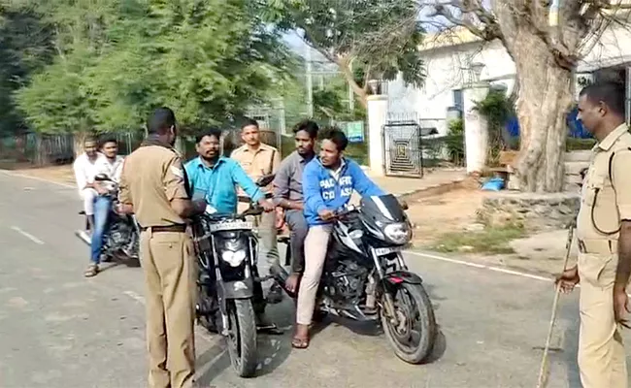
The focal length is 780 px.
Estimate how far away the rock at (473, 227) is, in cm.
1217.2
